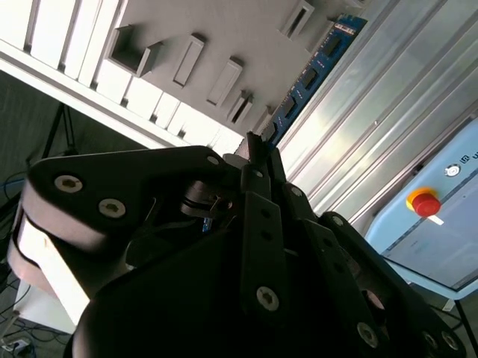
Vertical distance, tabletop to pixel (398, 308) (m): 0.29
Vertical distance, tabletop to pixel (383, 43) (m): 0.00
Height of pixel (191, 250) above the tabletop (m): 0.29
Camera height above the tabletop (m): 0.34
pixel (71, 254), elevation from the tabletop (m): 0.29
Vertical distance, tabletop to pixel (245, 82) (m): 0.00
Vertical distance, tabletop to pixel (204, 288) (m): 0.30
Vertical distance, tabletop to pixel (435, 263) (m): 0.03
